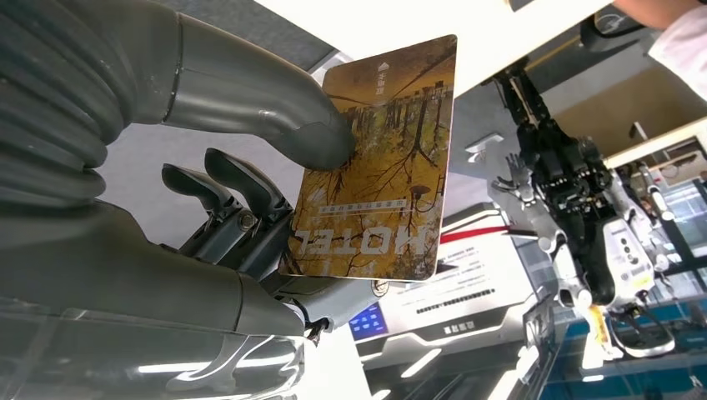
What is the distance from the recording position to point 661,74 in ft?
8.00

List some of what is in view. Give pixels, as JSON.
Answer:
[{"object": "brown card", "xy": [378, 167]}]

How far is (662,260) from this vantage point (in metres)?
1.89

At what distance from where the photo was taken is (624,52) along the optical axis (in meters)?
2.58
